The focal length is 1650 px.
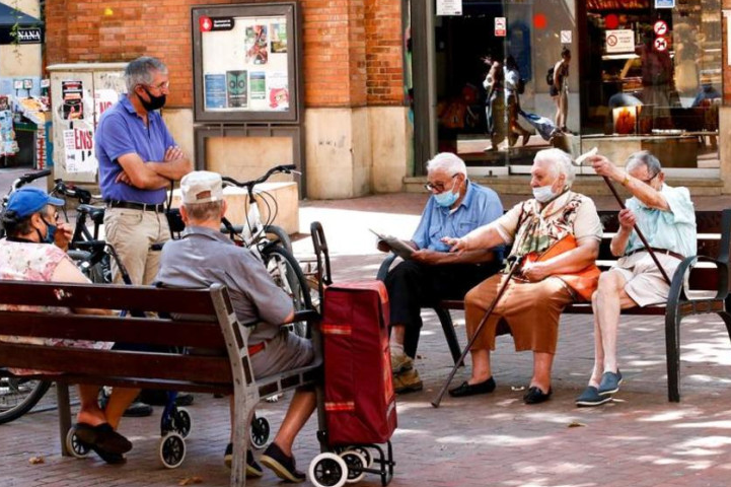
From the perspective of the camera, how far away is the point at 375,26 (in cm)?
1999

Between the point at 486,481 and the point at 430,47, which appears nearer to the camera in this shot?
the point at 486,481

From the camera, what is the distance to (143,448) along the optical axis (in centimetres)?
782

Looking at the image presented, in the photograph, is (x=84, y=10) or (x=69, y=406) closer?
(x=69, y=406)

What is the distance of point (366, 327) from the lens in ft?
22.4

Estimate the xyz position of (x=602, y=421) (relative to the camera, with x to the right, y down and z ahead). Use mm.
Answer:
(1148, 861, 7990)

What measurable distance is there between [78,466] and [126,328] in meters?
0.86

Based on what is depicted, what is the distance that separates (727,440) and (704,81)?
1177 centimetres

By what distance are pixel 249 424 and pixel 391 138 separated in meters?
13.5

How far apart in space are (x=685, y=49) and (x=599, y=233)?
10.6 meters

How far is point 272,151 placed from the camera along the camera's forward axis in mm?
19889

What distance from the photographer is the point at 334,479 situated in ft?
22.4

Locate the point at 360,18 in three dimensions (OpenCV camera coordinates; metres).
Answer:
(-0.06, -2.70, 19.82)

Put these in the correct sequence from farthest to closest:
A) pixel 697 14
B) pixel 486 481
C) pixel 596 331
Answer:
pixel 697 14 → pixel 596 331 → pixel 486 481

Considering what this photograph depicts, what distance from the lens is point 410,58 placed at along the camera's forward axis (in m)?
20.2

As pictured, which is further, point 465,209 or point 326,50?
point 326,50

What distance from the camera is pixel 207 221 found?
704 centimetres

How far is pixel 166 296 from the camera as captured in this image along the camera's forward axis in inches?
266

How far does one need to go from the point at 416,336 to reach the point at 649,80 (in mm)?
10763

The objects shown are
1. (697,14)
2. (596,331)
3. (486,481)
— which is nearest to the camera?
(486,481)

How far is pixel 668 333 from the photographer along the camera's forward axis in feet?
27.3

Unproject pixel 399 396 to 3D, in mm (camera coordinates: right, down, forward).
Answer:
(186, 821, 8893)

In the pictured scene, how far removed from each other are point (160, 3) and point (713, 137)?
7021 mm
